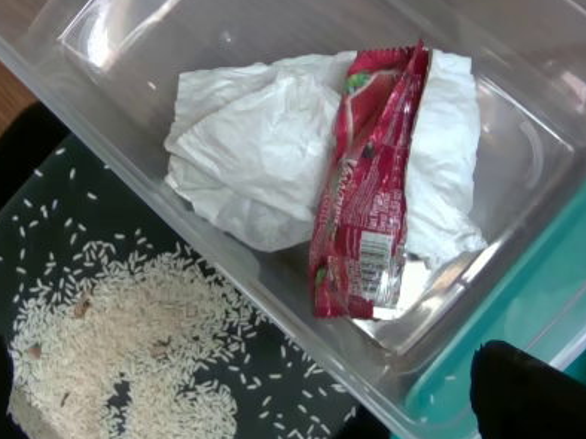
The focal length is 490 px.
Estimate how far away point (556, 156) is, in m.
0.274
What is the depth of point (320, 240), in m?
0.213
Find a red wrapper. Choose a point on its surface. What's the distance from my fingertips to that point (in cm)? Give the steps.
Where the fingertips would meet: pixel (238, 359), depth ≈ 9.5 cm
Red wrapper: pixel (356, 255), depth ≈ 23.8 cm
Forward = object depth − fingertip depth = 23.8 − 9.5 = 14.3 cm
Right of the fingertips ≈ 5.6 cm
Down from the fingertips ≈ -0.1 cm
Straight-line distance = √(forward² + right² + down²) = √(14.3² + 5.6² + (-0.1)²) = 15.4 cm
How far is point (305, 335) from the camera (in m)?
0.193
